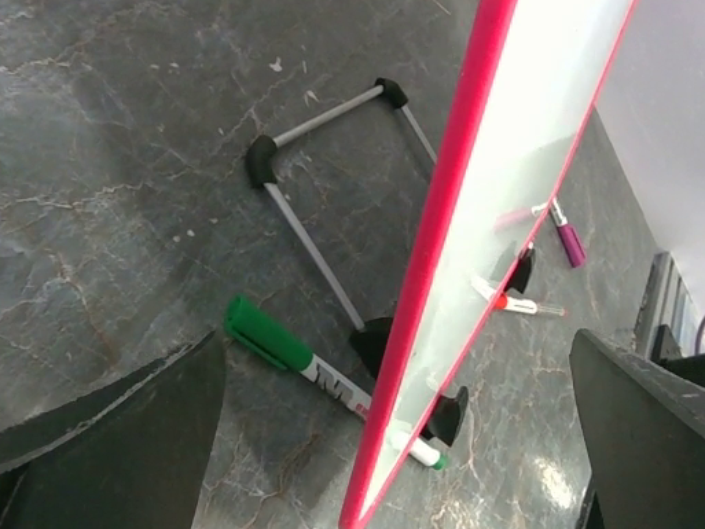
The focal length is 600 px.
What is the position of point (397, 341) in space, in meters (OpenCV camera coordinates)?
(0.012, 0.020, 0.155)

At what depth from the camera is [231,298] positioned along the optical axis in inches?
9.76

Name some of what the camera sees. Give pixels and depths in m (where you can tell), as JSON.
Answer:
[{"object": "wire stand", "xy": [296, 227]}, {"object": "green marker", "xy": [275, 340], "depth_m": 0.247}]

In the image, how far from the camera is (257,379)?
24.5 centimetres

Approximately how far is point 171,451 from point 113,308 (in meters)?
0.108

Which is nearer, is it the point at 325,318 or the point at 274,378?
the point at 274,378

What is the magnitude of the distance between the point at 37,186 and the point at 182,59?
0.310 ft

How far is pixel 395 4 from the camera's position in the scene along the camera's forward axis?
0.438 meters

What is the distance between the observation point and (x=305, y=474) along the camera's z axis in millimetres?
247

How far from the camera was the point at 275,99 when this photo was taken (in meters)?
0.307

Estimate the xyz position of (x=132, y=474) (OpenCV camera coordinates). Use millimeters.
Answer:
(-36, 35, 101)

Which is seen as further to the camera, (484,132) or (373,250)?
(373,250)

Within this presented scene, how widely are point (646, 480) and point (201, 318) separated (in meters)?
0.176

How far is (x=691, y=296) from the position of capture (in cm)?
86.6

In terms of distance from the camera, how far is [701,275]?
84.7cm

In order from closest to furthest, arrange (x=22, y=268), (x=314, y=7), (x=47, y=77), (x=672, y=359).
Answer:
(x=22, y=268) → (x=47, y=77) → (x=314, y=7) → (x=672, y=359)

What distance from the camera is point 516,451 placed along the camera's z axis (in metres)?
0.371

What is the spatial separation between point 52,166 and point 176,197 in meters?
0.046
